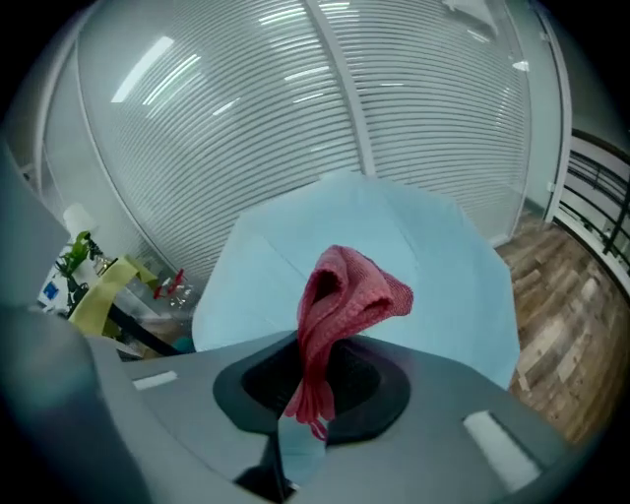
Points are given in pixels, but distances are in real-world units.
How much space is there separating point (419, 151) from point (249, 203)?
66.6cm

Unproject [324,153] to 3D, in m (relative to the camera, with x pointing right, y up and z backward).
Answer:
(0.030, 0.327, -0.433)

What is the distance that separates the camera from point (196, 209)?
1.743 feet

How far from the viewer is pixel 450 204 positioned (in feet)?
0.86

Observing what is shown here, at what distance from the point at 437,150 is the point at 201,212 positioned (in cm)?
98.4

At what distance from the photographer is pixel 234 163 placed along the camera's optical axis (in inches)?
17.35

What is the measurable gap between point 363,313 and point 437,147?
0.68 meters

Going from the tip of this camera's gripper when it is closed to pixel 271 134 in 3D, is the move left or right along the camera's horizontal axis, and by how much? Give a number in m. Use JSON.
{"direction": "left", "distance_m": 0.134}

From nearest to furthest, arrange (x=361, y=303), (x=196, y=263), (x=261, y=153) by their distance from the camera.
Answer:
(x=361, y=303) → (x=261, y=153) → (x=196, y=263)

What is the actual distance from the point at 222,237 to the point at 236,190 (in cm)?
24.4

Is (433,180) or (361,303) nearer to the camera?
(361,303)

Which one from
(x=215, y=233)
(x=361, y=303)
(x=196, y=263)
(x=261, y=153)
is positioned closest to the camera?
(x=361, y=303)

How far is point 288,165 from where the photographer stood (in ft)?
1.50

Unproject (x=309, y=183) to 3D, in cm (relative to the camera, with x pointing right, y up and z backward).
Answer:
(-2.0, 24.4, -49.6)

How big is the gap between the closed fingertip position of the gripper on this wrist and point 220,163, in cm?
59.8

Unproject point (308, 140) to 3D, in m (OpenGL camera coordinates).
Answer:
(-0.021, 0.359, -0.409)

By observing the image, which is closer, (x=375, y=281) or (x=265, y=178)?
(x=375, y=281)

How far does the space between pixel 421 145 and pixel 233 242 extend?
695 mm

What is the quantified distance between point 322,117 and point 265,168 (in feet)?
0.82

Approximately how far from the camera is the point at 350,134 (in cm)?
39.5

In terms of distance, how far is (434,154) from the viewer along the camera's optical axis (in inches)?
15.98

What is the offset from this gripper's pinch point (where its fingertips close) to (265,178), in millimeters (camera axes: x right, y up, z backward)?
(-170, 315, -374)

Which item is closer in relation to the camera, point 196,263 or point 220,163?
point 220,163

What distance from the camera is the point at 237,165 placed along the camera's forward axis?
44.6cm

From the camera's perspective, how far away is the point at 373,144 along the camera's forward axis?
40.5cm

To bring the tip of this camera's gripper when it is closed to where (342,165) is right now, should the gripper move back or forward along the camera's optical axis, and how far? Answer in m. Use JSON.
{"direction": "forward", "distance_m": 0.352}

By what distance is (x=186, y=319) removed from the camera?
60.1cm
